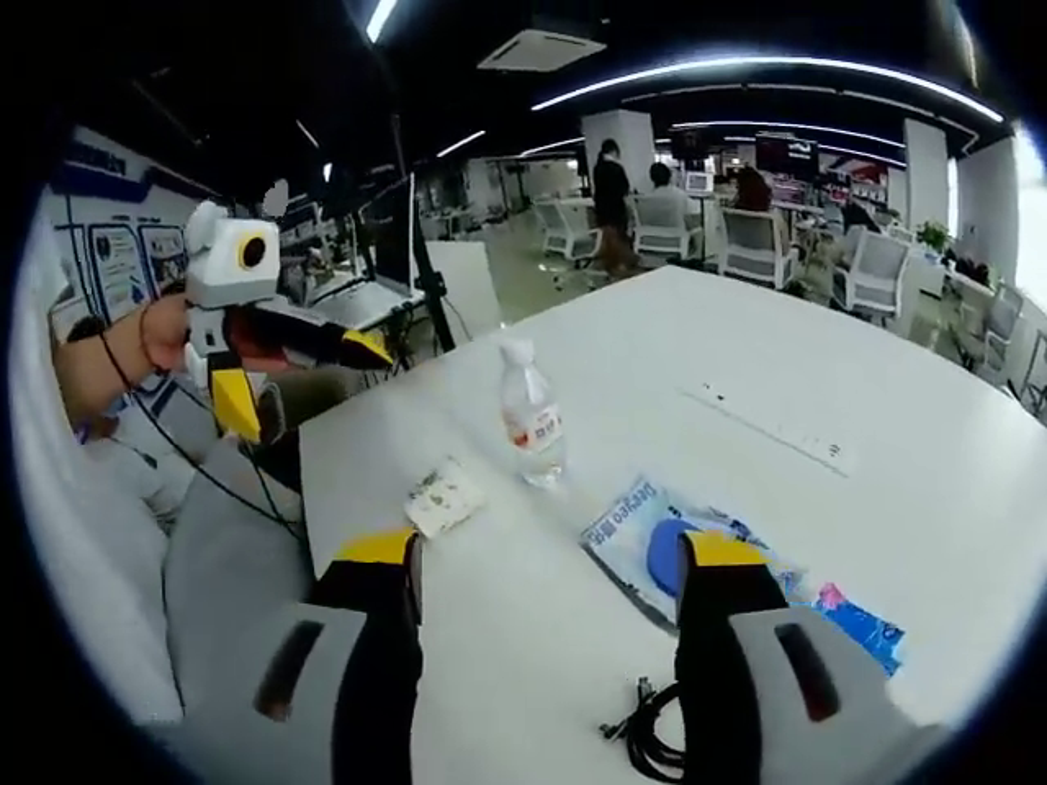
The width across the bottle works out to 5.6 centimeters.
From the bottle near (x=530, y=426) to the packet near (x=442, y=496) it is 11.8 centimeters.
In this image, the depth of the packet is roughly 33.1 centimeters.
